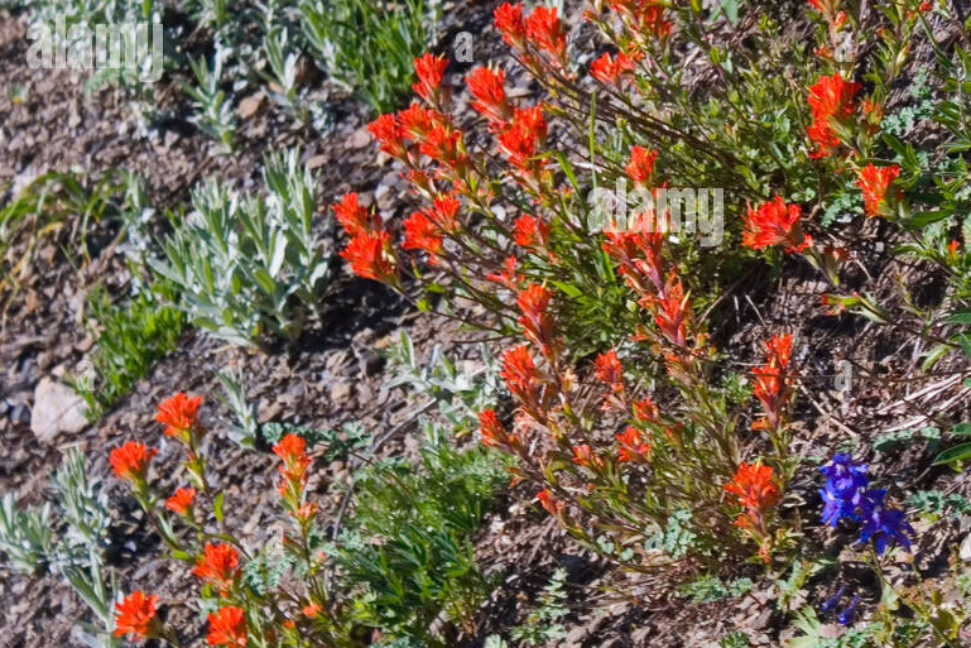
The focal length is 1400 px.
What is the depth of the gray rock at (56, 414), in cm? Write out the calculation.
Edges: (49, 377), (49, 443)
Physical size: about 22.3 cm
Size in pixels = 443 - 377 = 66 px
Depth = focal length * physical size / size in pixels = 1400 * 22.3 / 66 = 473.0 cm
